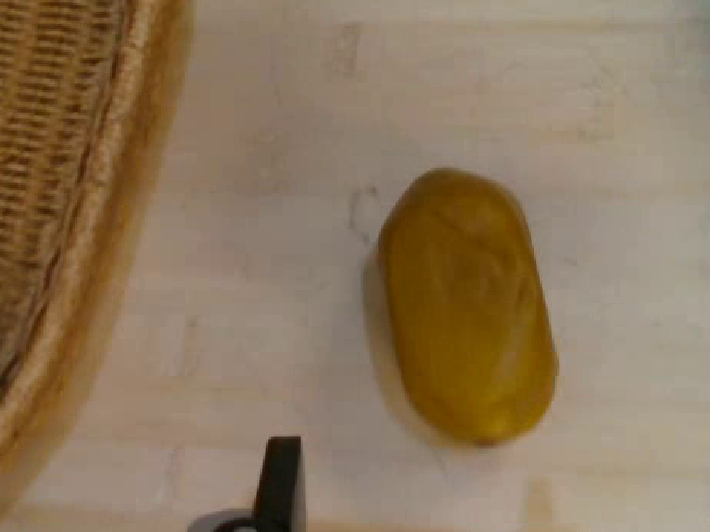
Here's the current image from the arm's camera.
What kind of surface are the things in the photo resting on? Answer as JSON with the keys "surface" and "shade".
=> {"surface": "wood", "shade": "pale"}
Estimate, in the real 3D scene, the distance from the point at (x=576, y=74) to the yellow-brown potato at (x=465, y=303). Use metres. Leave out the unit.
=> 0.123
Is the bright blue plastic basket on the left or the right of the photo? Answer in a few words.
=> Left, but it's tan and woven
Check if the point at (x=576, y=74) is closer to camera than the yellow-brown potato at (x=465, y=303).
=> no
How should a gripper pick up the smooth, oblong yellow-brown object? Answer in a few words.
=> Grip across its narrower width, gently
